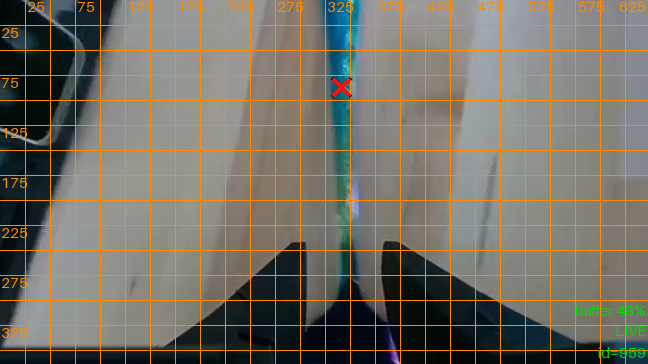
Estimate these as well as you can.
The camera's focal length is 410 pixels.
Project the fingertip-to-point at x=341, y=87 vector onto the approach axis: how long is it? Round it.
5 cm
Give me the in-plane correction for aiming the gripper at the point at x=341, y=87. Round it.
0 cm to the left / 4 cm up
